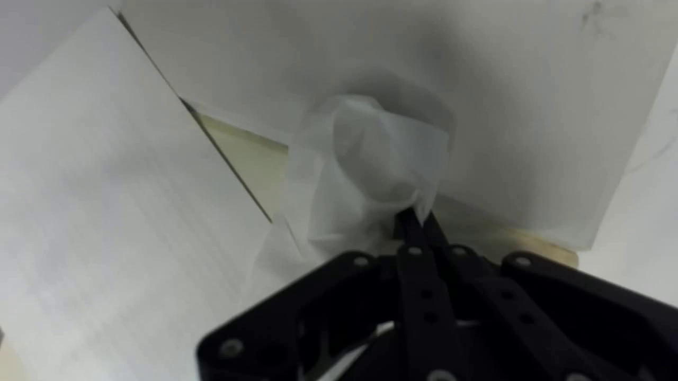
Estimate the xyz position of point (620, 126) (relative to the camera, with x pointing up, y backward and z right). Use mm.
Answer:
(28, -163, 117)

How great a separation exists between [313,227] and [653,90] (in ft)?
0.502

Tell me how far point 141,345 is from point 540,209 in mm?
196

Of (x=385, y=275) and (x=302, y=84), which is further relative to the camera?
(x=302, y=84)

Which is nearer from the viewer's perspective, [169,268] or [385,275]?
[385,275]

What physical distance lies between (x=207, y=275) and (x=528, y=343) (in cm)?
15.2

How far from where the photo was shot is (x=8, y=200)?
200 millimetres

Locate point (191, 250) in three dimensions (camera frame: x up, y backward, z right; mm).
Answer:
(-28, -190, -74)

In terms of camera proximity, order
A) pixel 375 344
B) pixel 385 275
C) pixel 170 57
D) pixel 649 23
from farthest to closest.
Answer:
1. pixel 170 57
2. pixel 649 23
3. pixel 385 275
4. pixel 375 344

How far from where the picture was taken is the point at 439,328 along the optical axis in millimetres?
84

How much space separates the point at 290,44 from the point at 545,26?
11.5cm

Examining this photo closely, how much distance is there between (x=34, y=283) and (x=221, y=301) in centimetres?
9.4

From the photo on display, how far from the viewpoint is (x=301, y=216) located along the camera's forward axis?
180mm

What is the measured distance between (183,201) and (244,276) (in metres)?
0.048

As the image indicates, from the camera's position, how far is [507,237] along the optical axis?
17.8 cm

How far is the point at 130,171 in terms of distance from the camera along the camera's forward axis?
19.5cm

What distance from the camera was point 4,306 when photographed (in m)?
0.191

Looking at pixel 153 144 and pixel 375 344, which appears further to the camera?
pixel 153 144

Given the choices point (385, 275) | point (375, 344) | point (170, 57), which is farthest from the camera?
point (170, 57)

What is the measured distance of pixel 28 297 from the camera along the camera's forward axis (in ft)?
0.627

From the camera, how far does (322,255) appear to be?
0.173 m

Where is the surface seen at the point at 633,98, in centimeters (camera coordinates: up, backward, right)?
(3.9, -16.2, 12.1)

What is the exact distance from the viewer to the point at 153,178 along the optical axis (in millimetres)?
194
